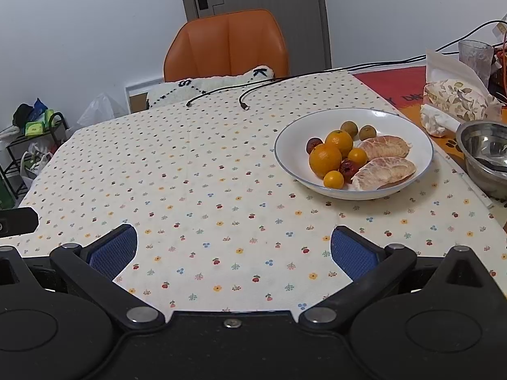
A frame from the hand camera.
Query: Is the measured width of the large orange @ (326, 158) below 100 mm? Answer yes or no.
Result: yes
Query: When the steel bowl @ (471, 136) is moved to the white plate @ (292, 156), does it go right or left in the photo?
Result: left
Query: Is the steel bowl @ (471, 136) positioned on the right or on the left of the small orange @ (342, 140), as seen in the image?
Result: right
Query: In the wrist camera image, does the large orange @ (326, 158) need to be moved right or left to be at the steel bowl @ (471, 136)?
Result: right
